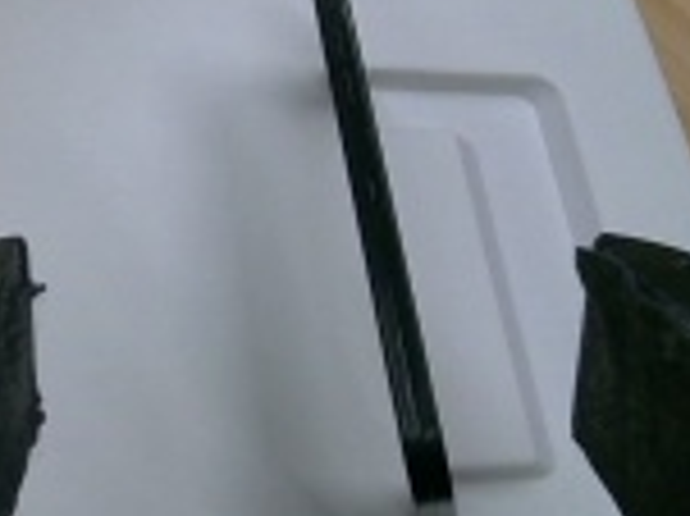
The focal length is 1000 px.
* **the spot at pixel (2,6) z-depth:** 8.3 in
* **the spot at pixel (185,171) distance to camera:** 8.2 in
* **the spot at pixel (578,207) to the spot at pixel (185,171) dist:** 3.8 in
